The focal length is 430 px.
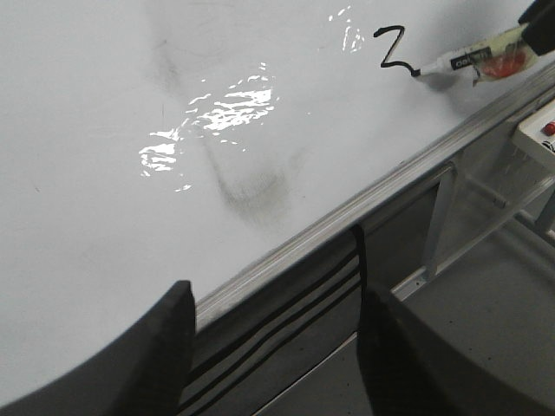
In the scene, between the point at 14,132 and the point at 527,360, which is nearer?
the point at 14,132

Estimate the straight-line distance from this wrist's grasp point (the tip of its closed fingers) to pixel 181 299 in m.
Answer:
0.029

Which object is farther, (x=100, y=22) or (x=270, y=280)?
(x=270, y=280)

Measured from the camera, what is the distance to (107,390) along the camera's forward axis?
0.215 feet

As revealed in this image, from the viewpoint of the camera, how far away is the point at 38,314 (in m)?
0.270

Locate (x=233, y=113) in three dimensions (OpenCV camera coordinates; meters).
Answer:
(-0.031, -0.054, 0.299)

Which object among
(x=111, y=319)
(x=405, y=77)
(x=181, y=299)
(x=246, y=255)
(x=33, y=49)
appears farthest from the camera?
(x=405, y=77)

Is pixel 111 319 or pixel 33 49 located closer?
pixel 33 49

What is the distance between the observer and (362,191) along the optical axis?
34.3 centimetres

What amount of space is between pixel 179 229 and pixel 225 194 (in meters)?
0.040

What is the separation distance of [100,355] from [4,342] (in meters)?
0.241

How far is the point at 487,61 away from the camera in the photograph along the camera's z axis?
320mm

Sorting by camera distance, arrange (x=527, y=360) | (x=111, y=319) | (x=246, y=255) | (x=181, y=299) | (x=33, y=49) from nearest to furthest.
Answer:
(x=181, y=299) < (x=33, y=49) < (x=111, y=319) < (x=246, y=255) < (x=527, y=360)

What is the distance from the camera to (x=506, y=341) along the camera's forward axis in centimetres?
105.0

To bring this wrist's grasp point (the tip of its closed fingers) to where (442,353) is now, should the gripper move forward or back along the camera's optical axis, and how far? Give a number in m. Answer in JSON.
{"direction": "back", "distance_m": 0.036}

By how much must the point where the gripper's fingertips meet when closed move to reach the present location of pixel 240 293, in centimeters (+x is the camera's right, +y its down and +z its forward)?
(-2.7, 4.2, 19.6)

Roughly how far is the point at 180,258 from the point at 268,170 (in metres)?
0.088

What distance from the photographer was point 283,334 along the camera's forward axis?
49.1cm

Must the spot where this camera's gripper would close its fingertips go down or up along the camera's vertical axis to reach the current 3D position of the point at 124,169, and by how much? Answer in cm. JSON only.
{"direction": "up", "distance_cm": 4.7}

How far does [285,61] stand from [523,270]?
1.107 metres

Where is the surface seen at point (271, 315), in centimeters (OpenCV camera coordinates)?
(-0.6, 12.9, 44.3)

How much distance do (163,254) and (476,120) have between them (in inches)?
11.13

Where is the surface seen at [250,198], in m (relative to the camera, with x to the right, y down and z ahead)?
(-0.020, 0.006, 0.310)

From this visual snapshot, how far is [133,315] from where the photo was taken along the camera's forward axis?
0.290 metres

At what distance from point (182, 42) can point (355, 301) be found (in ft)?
1.341

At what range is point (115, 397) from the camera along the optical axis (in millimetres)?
64

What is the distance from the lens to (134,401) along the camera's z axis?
0.068 metres
